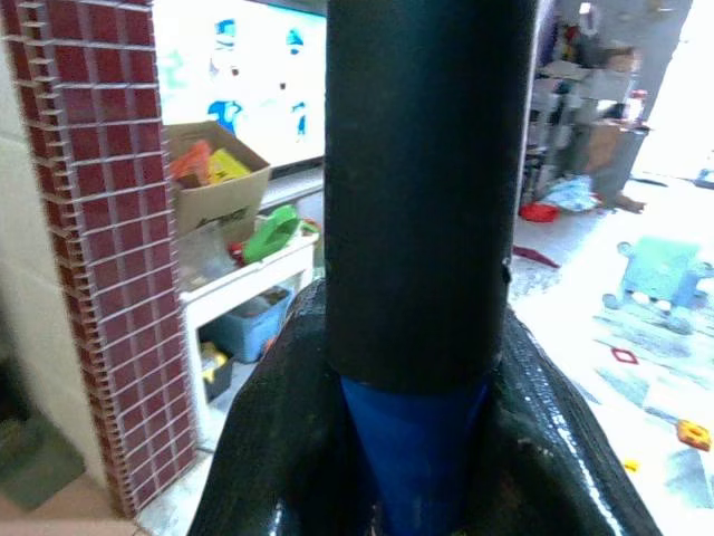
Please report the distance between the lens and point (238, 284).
about 39 in
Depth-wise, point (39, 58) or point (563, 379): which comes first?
point (563, 379)
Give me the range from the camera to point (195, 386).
about 37 in
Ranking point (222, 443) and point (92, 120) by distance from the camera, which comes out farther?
point (92, 120)
